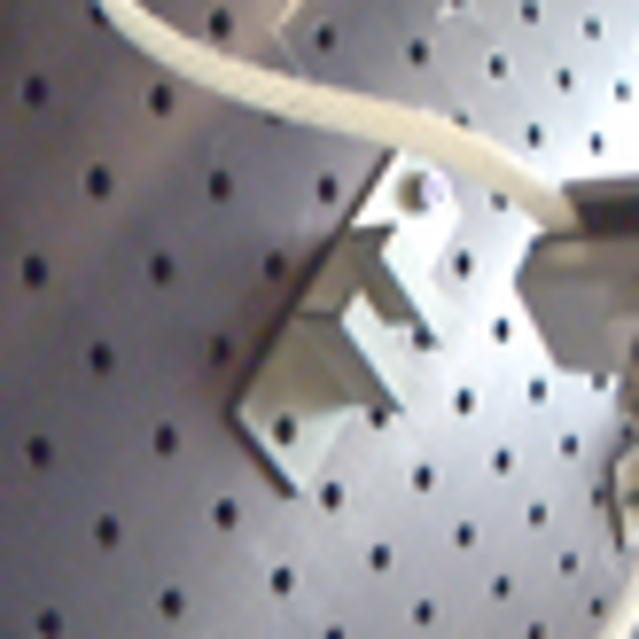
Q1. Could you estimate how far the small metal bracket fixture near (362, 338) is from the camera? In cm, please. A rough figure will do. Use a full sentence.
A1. The estimated depth of the small metal bracket fixture near (362, 338) from the camera is 22 centimeters.

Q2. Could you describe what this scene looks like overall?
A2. A grey metal surface covered in rows of small dark holes fills the view, with an angled metal bracket near the middle. A pale cord curves across the top, and parts of other metal pieces show at the right edge. The picture is rather blurry.

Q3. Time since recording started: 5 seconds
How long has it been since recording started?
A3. 5 seconds

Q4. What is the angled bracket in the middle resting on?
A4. A perforated metal surface

